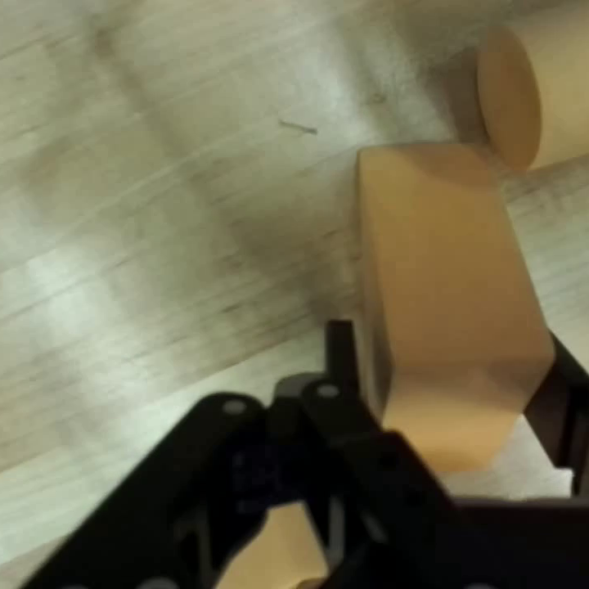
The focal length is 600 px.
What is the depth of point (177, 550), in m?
0.08
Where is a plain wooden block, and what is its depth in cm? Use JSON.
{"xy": [459, 340], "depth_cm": 13.0}
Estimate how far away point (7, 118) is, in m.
0.16
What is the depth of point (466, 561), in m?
0.07
